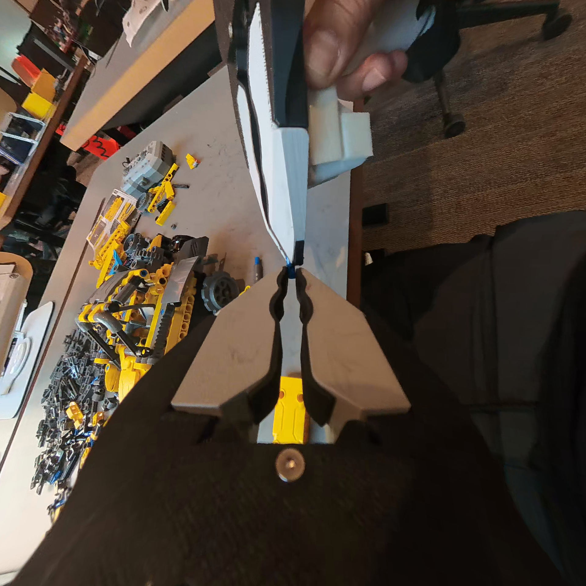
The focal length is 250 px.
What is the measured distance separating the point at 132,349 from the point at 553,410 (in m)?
0.289

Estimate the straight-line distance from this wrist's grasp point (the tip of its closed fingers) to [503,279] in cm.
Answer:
19.3

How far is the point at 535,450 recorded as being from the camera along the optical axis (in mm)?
160

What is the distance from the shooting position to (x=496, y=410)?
0.592ft

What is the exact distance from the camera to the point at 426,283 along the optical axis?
26.4cm

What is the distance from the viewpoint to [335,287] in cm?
18.6

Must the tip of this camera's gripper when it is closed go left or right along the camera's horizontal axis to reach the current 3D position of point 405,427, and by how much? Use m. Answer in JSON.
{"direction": "right", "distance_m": 0.028}

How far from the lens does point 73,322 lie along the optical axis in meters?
0.436

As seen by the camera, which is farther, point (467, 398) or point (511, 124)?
point (511, 124)

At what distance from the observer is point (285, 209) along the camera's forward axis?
12.0 centimetres

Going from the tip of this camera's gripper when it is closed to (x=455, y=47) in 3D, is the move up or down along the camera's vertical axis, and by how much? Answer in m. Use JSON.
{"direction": "up", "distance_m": 0.124}

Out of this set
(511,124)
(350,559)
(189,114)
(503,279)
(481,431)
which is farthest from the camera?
(511,124)

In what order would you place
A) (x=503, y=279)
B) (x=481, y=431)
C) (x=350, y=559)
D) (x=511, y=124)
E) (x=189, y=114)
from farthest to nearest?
(x=511, y=124), (x=189, y=114), (x=503, y=279), (x=481, y=431), (x=350, y=559)

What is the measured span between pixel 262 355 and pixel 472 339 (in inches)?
8.39

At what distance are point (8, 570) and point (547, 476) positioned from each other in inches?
22.65

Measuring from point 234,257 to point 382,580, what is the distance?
248 mm

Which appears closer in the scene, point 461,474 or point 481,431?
point 461,474

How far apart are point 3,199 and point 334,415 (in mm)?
2279

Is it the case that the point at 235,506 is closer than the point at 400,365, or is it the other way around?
the point at 235,506

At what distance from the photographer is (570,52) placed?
0.764 m

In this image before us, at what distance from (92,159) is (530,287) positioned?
16.081ft

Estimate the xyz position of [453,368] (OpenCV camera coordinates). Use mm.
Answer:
(141, 66, 216)

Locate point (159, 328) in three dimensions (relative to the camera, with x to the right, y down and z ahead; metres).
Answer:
(-0.105, 0.028, 0.194)

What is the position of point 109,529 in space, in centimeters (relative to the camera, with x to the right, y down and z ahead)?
(-3.1, 4.0, 4.2)

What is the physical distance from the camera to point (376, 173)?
100.0cm

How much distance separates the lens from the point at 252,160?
14.1 cm

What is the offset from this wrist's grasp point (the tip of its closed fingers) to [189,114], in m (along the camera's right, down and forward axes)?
(-0.188, -0.309, 0.293)
